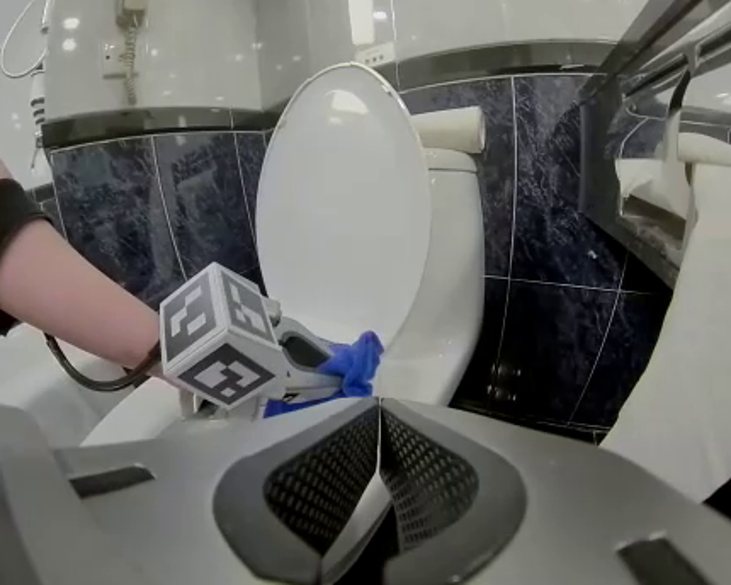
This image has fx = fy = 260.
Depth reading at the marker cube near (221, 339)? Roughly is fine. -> 148 mm
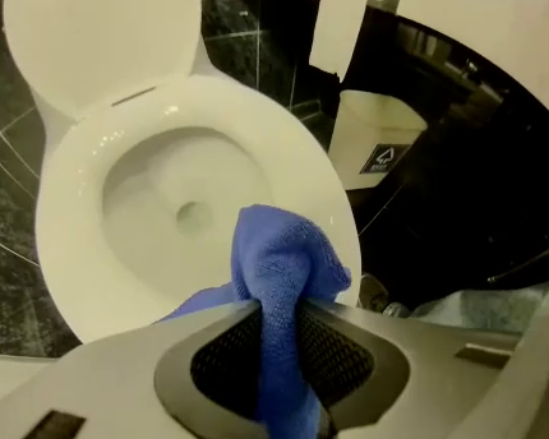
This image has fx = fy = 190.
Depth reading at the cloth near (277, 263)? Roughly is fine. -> 100 mm
